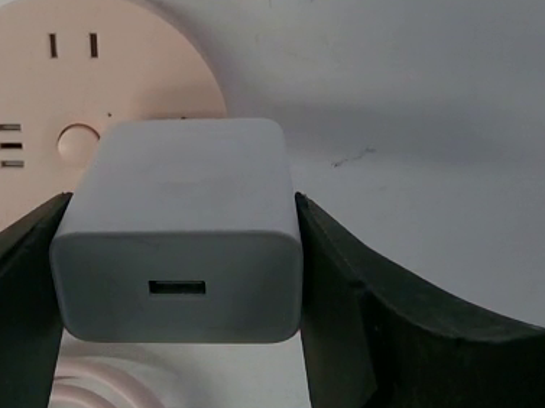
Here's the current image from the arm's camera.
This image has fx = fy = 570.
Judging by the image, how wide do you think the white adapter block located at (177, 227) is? roughly 4.9cm
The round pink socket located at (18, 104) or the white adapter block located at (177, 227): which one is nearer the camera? The nearer one is the white adapter block.
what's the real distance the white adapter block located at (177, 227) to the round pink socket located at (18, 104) It comes to 9.2cm.
